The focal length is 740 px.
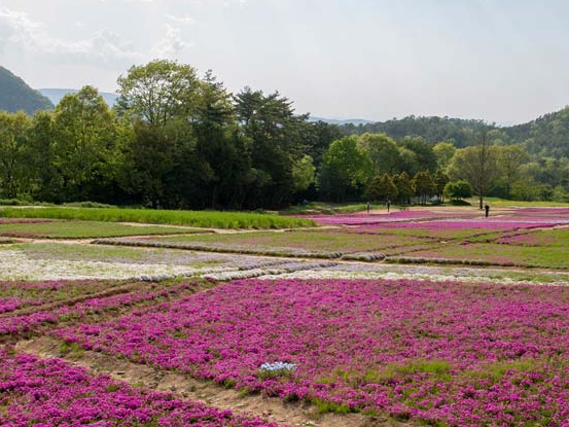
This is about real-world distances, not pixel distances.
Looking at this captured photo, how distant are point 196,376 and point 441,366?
15.1ft

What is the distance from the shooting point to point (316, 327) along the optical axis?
57.6 feet

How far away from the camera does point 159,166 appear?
2926 inches

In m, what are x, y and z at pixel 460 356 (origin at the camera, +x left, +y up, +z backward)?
(-3.57, -2.90, -14.70)

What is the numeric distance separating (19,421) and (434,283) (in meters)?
15.9

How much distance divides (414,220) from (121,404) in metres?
50.6

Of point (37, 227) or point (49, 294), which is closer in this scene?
point (49, 294)

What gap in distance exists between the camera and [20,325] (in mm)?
17968

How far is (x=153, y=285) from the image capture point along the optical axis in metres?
23.9

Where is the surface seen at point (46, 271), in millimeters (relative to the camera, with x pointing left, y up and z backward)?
(8440, -2060, -27398)

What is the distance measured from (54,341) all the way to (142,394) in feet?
16.5

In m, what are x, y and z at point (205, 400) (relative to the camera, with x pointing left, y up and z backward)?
(1.31, -3.17, -12.74)

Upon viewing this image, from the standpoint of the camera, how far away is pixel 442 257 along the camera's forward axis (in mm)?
32972

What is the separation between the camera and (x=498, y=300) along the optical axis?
20912 millimetres

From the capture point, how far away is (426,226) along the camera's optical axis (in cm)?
5198

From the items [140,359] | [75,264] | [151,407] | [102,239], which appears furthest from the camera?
[102,239]

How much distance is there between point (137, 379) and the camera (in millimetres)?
14111

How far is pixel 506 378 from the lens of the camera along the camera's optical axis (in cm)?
1293

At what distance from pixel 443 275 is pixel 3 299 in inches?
582

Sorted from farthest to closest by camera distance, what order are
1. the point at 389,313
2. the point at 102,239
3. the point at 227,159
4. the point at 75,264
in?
the point at 227,159
the point at 102,239
the point at 75,264
the point at 389,313

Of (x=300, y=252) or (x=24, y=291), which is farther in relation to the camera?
(x=300, y=252)

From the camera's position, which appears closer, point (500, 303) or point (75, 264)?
point (500, 303)

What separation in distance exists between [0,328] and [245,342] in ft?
19.0
